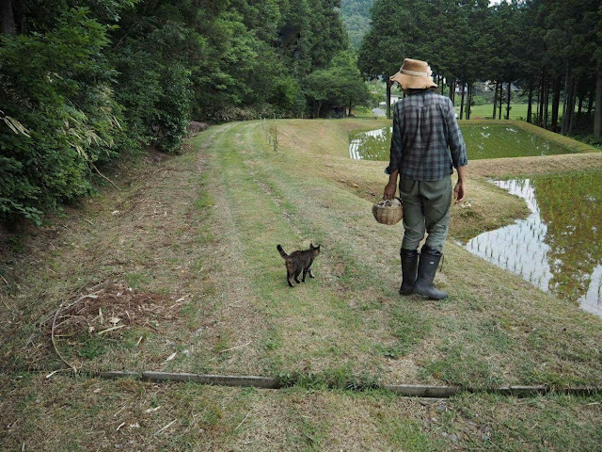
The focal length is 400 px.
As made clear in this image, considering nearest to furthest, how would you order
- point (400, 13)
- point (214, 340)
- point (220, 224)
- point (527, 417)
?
point (527, 417), point (214, 340), point (220, 224), point (400, 13)

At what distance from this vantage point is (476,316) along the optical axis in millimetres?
4074

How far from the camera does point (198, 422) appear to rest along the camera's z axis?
2.84 metres

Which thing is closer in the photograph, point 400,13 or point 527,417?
point 527,417

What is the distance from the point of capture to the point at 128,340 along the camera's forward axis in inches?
149

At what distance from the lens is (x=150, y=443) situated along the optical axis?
2670mm

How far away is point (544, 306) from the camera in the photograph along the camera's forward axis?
4348 millimetres

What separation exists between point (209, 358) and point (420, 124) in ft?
9.85

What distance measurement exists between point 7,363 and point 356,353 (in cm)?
301

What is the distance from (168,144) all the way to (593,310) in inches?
535

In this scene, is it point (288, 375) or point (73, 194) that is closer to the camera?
point (288, 375)

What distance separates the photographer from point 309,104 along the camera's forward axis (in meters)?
52.0

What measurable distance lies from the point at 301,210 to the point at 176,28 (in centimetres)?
653

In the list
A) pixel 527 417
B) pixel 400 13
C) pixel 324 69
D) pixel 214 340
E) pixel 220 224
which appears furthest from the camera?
pixel 324 69

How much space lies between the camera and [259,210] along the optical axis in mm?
8328

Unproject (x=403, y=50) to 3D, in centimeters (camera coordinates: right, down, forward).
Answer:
(1024, -1759, 4047)

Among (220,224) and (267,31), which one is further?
(267,31)

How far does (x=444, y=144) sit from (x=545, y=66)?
3617cm

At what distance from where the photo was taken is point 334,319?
4.12 m

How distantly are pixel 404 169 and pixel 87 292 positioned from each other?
373 cm

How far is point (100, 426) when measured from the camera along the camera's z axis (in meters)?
2.81

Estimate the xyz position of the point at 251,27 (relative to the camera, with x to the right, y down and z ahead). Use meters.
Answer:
(-5.10, -20.44, 41.66)

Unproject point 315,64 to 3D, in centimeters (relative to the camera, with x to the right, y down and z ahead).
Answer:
(191, -2109, 5275)
